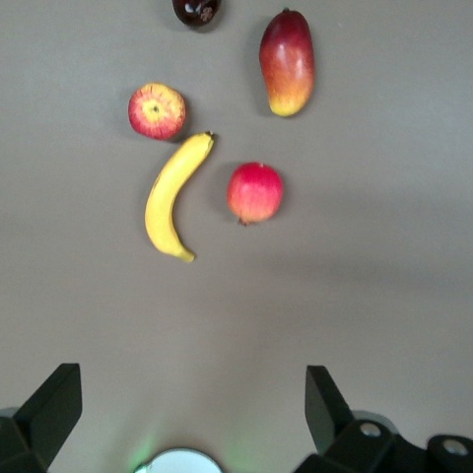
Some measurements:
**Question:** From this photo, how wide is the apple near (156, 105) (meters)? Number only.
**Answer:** 0.072

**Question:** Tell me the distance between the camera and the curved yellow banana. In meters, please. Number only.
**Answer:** 0.520

